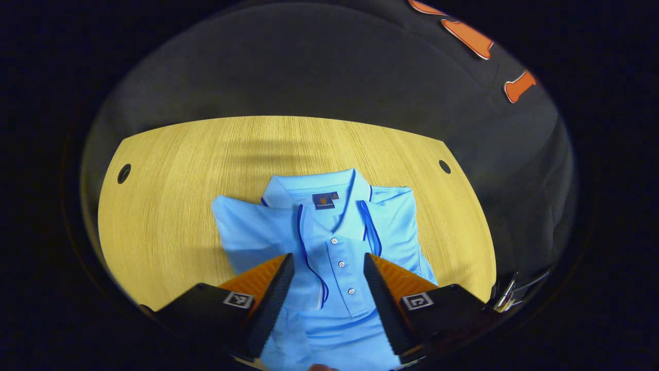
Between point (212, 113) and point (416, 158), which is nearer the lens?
point (212, 113)
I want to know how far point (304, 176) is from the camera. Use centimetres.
around 26.1 centimetres
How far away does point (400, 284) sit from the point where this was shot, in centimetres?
around 8.9 centimetres
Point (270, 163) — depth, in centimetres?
around 26.7 centimetres
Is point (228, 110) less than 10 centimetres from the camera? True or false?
false
